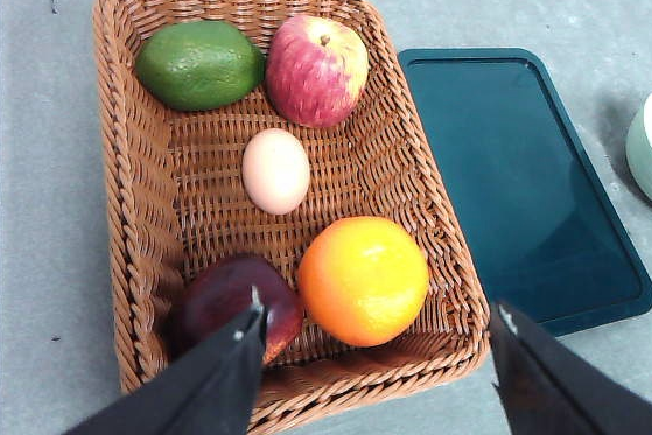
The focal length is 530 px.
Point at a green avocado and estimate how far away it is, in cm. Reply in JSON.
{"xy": [200, 62], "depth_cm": 34.2}
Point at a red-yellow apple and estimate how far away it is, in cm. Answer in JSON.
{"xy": [317, 69], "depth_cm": 34.8}
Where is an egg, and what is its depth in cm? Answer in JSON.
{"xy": [278, 170], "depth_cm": 33.6}
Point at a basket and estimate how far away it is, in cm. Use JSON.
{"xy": [135, 204], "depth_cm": 28.5}
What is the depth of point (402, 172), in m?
0.366
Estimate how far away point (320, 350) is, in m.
0.329
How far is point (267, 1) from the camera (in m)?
0.389
